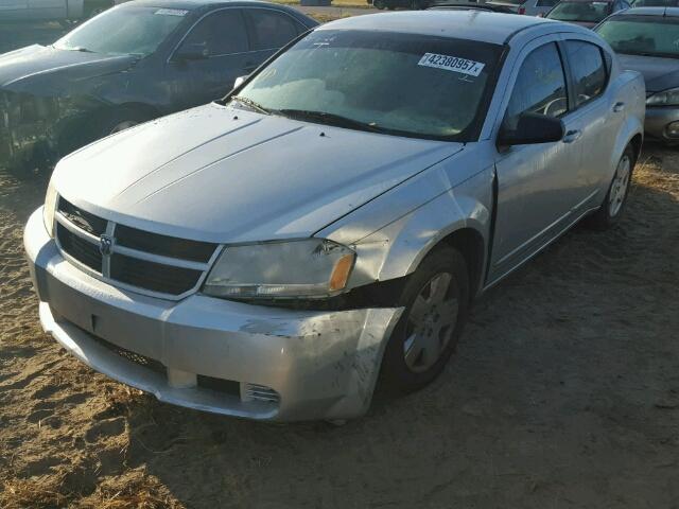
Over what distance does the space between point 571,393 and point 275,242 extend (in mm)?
1667

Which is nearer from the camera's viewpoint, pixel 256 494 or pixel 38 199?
pixel 256 494

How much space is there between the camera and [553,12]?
1371 cm

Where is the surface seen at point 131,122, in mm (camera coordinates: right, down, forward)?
(-1829, -1159, 6504)

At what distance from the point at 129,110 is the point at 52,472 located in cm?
425

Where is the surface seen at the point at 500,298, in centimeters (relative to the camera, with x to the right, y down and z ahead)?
(97, 27, 450)

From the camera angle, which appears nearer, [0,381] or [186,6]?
[0,381]

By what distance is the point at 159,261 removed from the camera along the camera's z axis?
109 inches

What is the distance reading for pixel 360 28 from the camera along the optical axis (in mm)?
4371

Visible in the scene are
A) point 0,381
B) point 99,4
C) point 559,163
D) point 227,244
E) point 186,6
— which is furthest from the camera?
point 99,4

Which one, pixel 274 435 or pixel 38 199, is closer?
pixel 274 435

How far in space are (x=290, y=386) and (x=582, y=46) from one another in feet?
11.2

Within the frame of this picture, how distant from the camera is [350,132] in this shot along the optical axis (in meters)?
3.64

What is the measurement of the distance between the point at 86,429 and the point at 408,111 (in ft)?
7.00

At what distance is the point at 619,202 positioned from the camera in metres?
5.75

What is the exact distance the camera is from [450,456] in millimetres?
2986

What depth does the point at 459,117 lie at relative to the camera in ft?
12.1

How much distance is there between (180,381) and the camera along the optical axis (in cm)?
279

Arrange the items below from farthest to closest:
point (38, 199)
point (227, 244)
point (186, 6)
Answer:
point (186, 6)
point (38, 199)
point (227, 244)

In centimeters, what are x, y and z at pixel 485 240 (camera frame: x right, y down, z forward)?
(70, -7, 355)

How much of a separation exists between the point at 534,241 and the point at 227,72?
155 inches

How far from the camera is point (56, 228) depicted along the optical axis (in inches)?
128

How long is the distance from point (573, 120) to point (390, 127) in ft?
4.60
